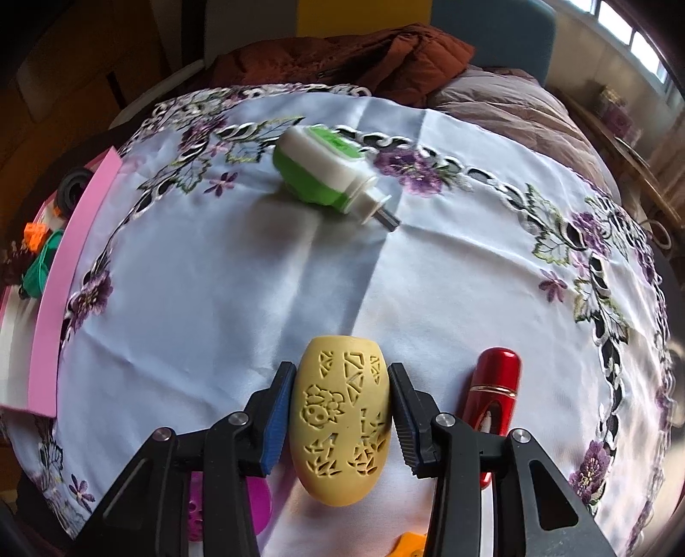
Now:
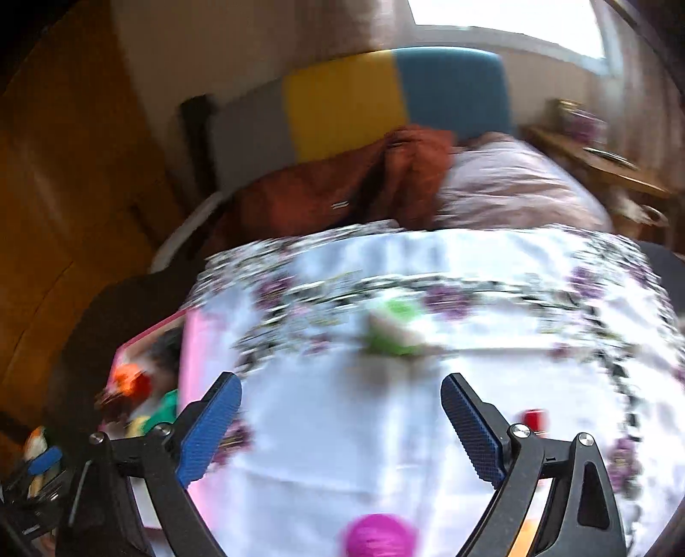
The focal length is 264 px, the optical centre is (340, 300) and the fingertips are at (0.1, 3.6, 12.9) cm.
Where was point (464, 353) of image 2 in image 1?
[419, 235]
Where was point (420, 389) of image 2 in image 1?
[336, 261]
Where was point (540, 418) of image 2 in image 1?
[508, 366]
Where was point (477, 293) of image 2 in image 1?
[457, 174]
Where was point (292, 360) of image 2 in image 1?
[186, 200]
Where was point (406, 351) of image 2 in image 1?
[331, 201]
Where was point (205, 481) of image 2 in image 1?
[61, 351]
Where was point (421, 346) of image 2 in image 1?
[354, 200]
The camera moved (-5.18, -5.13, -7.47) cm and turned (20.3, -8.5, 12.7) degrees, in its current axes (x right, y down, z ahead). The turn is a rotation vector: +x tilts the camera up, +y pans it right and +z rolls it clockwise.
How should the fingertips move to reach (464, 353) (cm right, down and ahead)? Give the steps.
Match in image 1: (419, 235)
Lens distortion: too large to triangulate
Depth ~ 23.6 cm
Right of the camera ~ 12.2 cm
Down from the camera ~ 5.2 cm
From the fingertips = (right, down, depth) - fingertips = (12.2, 5.2, 23.6) - (0.1, 3.6, 12.9) = (12.1, 1.6, 10.7) cm
Would the fingertips close on that exact spot? no
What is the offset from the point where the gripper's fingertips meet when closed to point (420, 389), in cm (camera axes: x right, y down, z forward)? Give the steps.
Match in image 1: (336, 261)
Lens distortion: too large to triangulate
Depth ~ 22.5 cm
Right of the camera ~ 7.3 cm
Down from the camera ~ 8.2 cm
From the fingertips = (right, down, depth) - fingertips = (7.3, 8.2, 22.5) - (0.1, 3.6, 12.9) = (7.2, 4.6, 9.6) cm
Would the fingertips close on that exact spot? no
